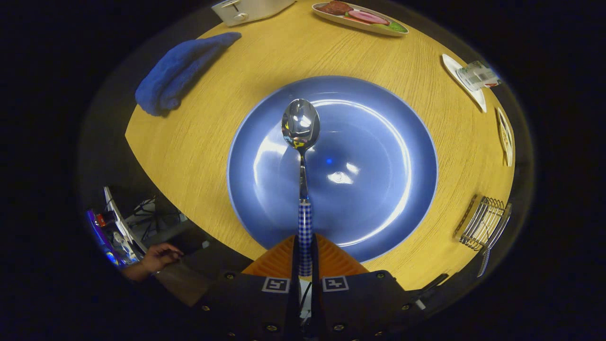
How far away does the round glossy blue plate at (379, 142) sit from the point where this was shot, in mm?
142 mm from the camera.

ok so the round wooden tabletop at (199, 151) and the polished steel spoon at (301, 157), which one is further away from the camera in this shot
I'd go with the round wooden tabletop.

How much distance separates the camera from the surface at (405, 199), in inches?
Close to 5.6 in.

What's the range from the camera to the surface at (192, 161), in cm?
Depth: 16.1 cm.

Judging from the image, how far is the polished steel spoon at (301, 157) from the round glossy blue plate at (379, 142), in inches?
It's about 3.2 in.

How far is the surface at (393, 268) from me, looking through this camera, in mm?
Roughly 167 mm.

